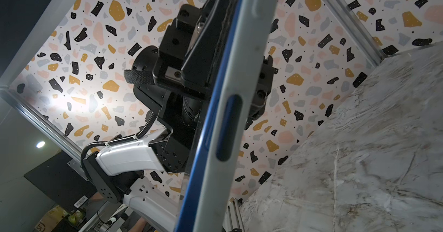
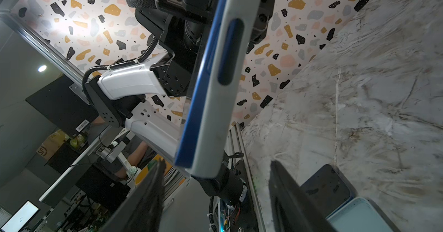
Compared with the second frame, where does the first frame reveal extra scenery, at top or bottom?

Top.

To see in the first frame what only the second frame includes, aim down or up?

Down.

